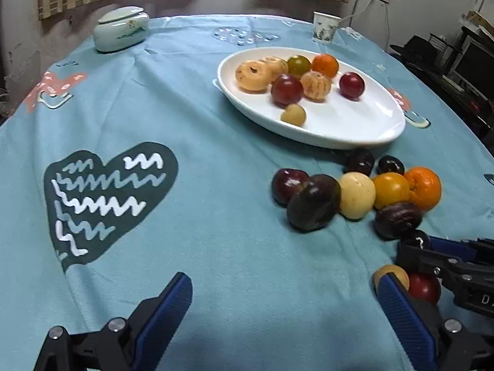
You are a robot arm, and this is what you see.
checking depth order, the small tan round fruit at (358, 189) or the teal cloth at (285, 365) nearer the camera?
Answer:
the teal cloth
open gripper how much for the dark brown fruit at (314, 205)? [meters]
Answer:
0.045 meters
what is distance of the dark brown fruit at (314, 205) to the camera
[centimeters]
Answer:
16.6 centimeters
